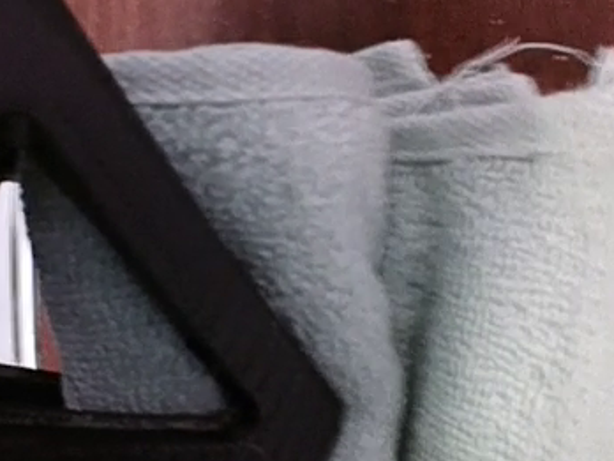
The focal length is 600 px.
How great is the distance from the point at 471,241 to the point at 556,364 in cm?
2.3

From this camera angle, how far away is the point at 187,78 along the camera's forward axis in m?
0.075

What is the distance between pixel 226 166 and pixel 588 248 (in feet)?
0.171

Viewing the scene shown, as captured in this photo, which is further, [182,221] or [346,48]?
[346,48]

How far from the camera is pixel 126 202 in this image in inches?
2.47

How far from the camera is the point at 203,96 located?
0.075m

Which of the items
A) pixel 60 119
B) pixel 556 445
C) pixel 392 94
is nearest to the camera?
pixel 60 119

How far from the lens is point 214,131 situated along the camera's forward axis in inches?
2.93

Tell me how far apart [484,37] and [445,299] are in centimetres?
4.4

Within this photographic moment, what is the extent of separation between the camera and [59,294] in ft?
0.233

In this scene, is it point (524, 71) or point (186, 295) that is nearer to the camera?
point (186, 295)

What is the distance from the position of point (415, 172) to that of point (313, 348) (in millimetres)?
34

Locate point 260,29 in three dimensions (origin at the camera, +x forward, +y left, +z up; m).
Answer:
(0.125, 0.009, 0.044)

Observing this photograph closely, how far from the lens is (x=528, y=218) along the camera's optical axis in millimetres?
85

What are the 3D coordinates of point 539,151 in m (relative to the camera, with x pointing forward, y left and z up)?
(0.086, -0.035, 0.012)

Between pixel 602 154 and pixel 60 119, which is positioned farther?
pixel 602 154

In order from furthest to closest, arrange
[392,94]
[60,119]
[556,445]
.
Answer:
[392,94], [556,445], [60,119]

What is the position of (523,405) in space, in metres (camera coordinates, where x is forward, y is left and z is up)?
(0.082, -0.032, -0.025)

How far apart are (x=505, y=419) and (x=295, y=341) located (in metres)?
0.034

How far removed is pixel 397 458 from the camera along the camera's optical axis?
9.3cm

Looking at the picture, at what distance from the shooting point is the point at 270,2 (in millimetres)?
124

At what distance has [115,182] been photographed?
6.1 centimetres

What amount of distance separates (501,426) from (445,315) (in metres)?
0.019
